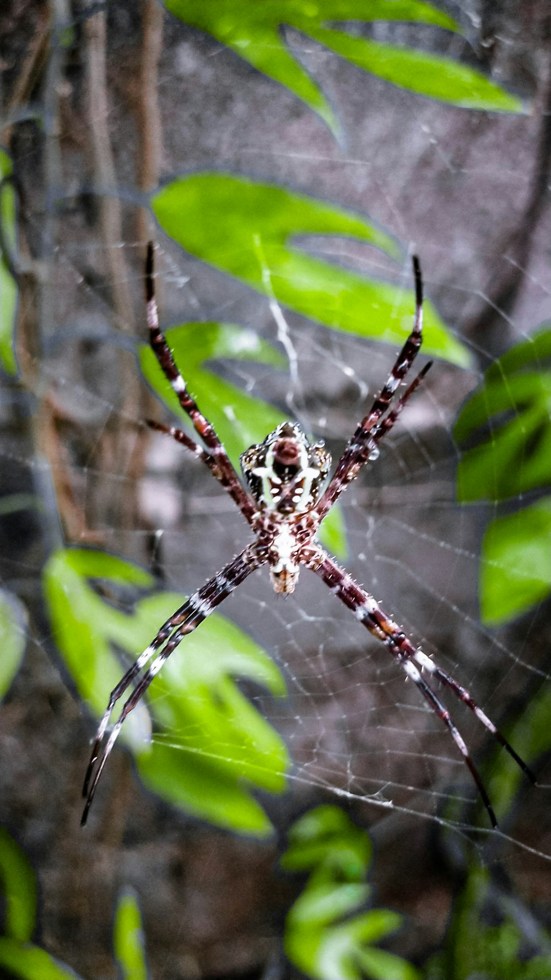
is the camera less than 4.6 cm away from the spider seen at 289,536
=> no
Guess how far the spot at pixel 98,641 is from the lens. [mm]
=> about 61 mm
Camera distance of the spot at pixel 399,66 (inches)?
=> about 2.1 in
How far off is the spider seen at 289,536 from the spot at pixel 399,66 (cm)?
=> about 3.9 cm
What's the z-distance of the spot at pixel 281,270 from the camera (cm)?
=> about 5.6 cm
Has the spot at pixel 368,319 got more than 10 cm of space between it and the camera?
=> no
